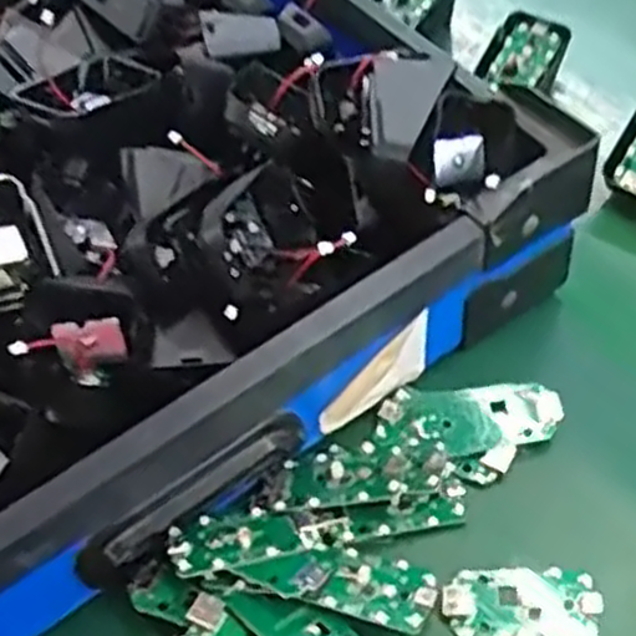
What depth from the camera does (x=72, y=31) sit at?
57.6 cm

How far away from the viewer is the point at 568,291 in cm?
48.5

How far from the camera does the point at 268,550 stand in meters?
0.380

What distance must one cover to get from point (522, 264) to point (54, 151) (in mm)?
232

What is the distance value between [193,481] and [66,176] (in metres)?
0.170

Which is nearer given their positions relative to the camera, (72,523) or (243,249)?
(72,523)

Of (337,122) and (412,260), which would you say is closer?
(412,260)

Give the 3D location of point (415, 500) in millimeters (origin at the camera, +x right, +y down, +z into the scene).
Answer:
(42, 80, 403)

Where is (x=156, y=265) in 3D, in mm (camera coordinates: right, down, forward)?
(-68, -21, 409)

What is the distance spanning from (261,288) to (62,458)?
0.104 meters

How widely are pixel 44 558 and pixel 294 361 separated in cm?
11.8

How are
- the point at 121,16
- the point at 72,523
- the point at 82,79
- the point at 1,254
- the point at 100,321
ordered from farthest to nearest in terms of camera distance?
the point at 121,16
the point at 82,79
the point at 1,254
the point at 100,321
the point at 72,523

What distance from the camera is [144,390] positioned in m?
0.383

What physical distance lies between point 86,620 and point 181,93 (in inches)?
9.95

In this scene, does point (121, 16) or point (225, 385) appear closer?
point (225, 385)

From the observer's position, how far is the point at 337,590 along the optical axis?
37.1 cm

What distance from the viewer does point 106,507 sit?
0.352 meters

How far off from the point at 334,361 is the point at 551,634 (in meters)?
0.143

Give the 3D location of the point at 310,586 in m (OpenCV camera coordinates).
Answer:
(-0.003, 0.107, 0.368)

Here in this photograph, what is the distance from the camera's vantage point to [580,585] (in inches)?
14.73

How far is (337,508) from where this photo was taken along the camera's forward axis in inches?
15.68

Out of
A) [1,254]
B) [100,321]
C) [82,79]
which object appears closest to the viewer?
[100,321]

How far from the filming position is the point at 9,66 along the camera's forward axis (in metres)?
0.524
